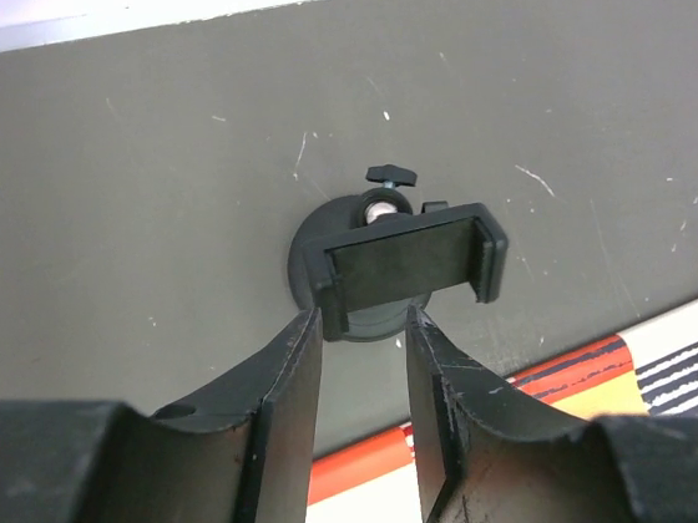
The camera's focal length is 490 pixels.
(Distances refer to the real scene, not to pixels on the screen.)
- how far the spot at pixel x=379, y=453 from the spot at pixel x=434, y=516
- approx. 10.8 in
- Give the depth of the spot at pixel x=367, y=506 relative to the camera.
- approx. 13.3 in
- The spot at pixel x=379, y=453 is it farther from camera than the spot at pixel x=241, y=118? Write 1 for yes and 0 for no.
- 0
- quick q: the spot at pixel x=588, y=118 under 7 in from the cam? Write 1 for yes and 0 for no.
- 0
